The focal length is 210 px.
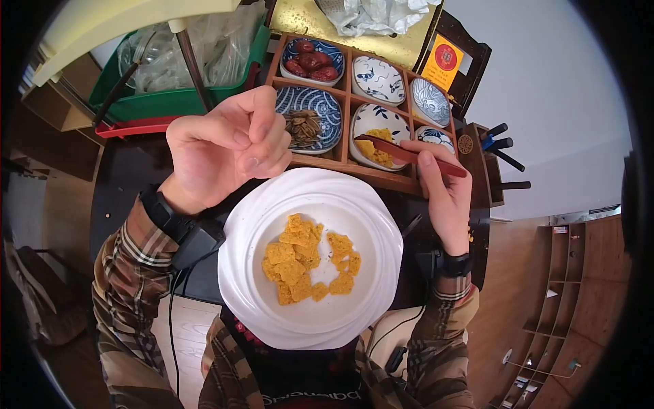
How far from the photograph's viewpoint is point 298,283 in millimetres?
236

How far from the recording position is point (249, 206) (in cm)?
21.1

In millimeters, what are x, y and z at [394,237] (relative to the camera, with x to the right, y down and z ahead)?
(95, 41, 248)

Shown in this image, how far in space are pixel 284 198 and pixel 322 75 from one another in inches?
6.79

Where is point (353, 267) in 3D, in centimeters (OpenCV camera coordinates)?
(4.6, 8.2, 26.2)

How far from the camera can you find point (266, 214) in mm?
215

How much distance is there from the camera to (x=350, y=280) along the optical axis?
0.848ft

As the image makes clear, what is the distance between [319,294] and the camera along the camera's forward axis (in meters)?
0.250

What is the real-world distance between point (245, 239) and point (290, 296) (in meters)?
0.089

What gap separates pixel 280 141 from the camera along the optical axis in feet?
0.543

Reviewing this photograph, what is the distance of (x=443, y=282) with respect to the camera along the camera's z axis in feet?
0.826

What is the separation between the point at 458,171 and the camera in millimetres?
191

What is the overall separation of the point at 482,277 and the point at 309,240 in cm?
44.5

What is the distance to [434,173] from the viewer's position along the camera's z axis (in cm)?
20.1

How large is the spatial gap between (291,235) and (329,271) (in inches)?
2.89

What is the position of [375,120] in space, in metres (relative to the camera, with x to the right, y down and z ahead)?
(0.085, -0.124, 0.284)

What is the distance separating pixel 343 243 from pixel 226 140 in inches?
7.29
